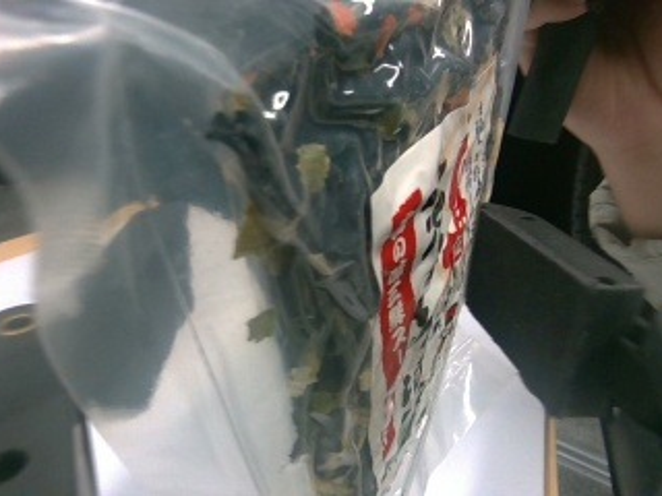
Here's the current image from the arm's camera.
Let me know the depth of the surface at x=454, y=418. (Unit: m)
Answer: around 0.353 meters
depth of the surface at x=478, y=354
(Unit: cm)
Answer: around 43.7 centimeters
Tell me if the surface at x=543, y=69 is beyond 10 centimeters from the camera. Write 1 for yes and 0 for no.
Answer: 1
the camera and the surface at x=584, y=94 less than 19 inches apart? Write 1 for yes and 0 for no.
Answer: 1
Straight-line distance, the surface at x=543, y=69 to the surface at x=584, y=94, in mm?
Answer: around 27 millimeters
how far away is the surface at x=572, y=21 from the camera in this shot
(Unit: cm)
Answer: around 21.6 centimeters
